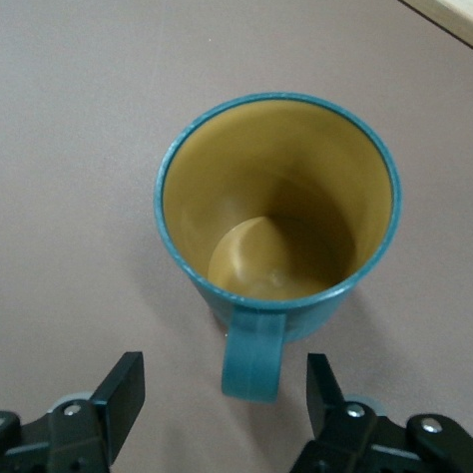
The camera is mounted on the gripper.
Question: Looking at the picture, is the small handle to the right or to the left of the fingertips?
Answer: right

Question: which direction in depth does the cup travel to get to the small handle: farther from the camera or closer to it?
Answer: closer

Question: down or up in the image to keep the gripper away from the cup?
Answer: down

Question: Is the gripper to the left or right of the cup in the image?
Answer: left

Question: The small handle remains still. In the picture, must the cup travel down or up to get to it?
Answer: down

